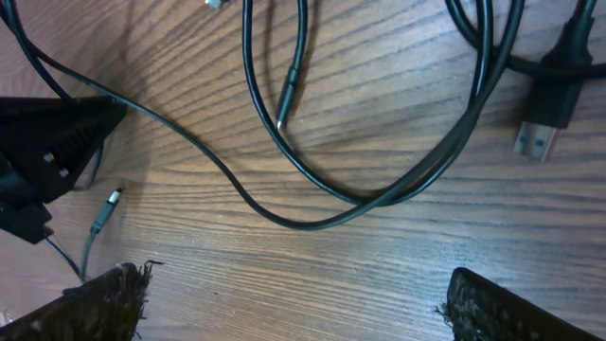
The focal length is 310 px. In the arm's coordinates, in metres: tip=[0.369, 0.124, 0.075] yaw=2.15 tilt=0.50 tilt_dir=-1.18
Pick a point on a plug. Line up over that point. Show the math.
Plug: pixel (547, 113)
Spot straight below the gripper: (374, 188)
Error right in the picture ≈ 0.064 m
Error up in the picture ≈ 0.047 m
Picture right, in the arm's axes = (cos(yaw), sin(yaw)) = (cos(2.15), sin(2.15)) = (-0.547, 0.837)
Picture up, in the arm's axes = (-sin(yaw), cos(yaw)) = (-0.837, -0.547)
Move = error right × picture right + error up × picture up = 0.064 × (-0.547, 0.837) + 0.047 × (-0.837, -0.547) = (-0.074, 0.028) m
Target = tip + move = (0.369, 0.124) + (-0.074, 0.028) = (0.295, 0.152) m
Length of the move = √((-0.074)² + 0.028²) = 0.079 m
Lined up before the move (within 0.02 m)? 0.079 ≥ 0.02, so no
